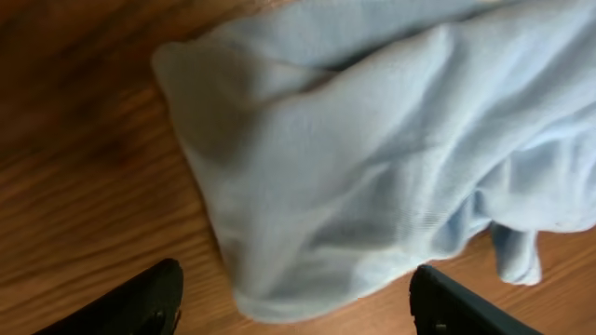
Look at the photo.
Input: Is the light blue garment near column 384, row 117 right of the gripper or left of it?
a: left
b: right
Output: b
Input: Homework: in the wrist camera image, how far above or below the gripper axis is the light blue garment?
a: down by 4 centimeters
b: up by 4 centimeters
Output: b
Input: how far do I still have to push forward to be even with the light blue garment
a: 4 centimeters
b: 3 centimeters
Output: b
